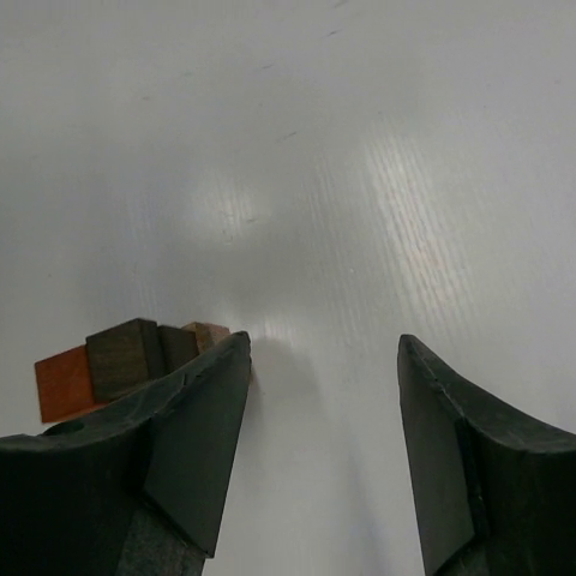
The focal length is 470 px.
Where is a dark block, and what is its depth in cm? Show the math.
Location: (126, 359)
Endpoints: (91, 366), (161, 351)
Span in the image = √((161 − 91)² + (366 − 351)²) = 72 px
Real span ≈ 3.3 cm
Distance from the camera = focal length × real span ÷ span in the image = 470 × 3.3 ÷ 72 = 21.5 cm
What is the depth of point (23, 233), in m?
0.387
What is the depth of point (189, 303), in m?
0.341
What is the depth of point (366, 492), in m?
0.289
